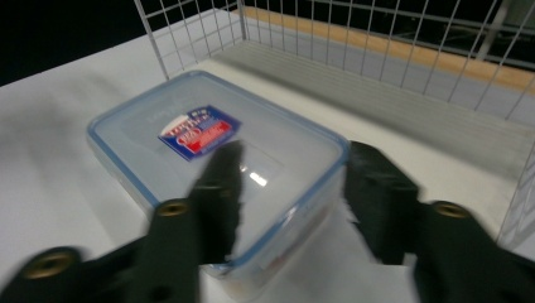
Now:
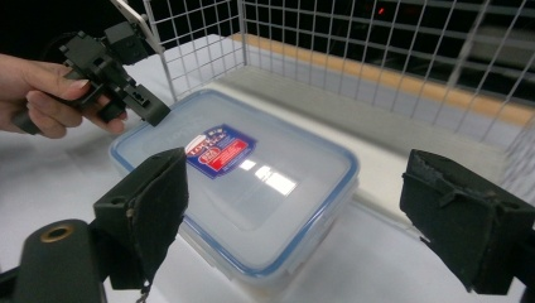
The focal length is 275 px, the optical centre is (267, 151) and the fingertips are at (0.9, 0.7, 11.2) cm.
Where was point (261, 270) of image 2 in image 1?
[229, 263]
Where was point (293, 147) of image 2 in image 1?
[280, 128]
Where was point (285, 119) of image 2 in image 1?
[277, 100]
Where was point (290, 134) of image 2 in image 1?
[278, 114]
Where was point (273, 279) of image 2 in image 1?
[243, 274]
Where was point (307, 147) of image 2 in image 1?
[295, 128]
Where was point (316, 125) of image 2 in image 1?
[315, 104]
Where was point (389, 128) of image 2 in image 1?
[396, 105]
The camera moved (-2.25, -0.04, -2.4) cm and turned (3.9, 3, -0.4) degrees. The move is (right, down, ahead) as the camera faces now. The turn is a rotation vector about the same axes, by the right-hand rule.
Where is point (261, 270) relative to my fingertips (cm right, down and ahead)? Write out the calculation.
Same point in image 1: (229, 263)
Lens distortion: small
With the camera's turn undone = (229, 263) rotated by (-3.9, -3, 0.4) degrees = (212, 286)
Shift in x = 212 − 261 = -49 px
Pixels from centre = 212 − 267 = -55 px
Depth = (focal length × move right − pixels from centre × move ahead) ÷ shift = (275 × (-2.25) − (-55) × (-2.4)) ÷ (-49) = (-618.75 − 132) ÷ (-49) = -750.75 ÷ (-49) = 15.3 cm
Right of the camera = (x − centre x) × depth ÷ focal length = (261 − 267) × 15.3 ÷ 275 = -0.3 cm
Down from the camera = (y − centre y) × depth ÷ focal length = (270 − 151) × 15.3 ÷ 275 = 6.6 cm
Offset = (right, down, depth) − fingertips = (-0.3, 6.6, 15.3) − (0.9, 0.7, 11.2) = (-1.2, 5.9, 4.1) cm
Between the fingers? no
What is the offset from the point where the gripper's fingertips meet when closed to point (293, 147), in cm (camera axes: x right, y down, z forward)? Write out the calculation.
Same point in image 1: (280, 128)
Lens distortion: small
With the camera's turn undone = (280, 128) rotated by (-3.9, -3, 0.4) degrees = (266, 147)
Shift in x = 266 − 293 = -27 px
Pixels from centre = 266 − 267 = -1 px
Depth = (focal length × move right − pixels from centre × move ahead) ÷ shift = (275 × (-2.25) − (-1) × (-2.4)) ÷ (-27) = (-618.75 − 2.4) ÷ (-27) = -621.15 ÷ (-27) = 23.0 cm
Right of the camera = (x − centre x) × depth ÷ focal length = (293 − 267) × 23.0 ÷ 275 = 2.2 cm
Down from the camera = (y − centre y) × depth ÷ focal length = (147 − 151) × 23.0 ÷ 275 = -0.3 cm
Offset = (right, down, depth) − fingertips = (2.2, -0.3, 23.0) − (0.9, 0.7, 11.2) = (1.3, -1.0, 11.8) cm
Between the fingers? no
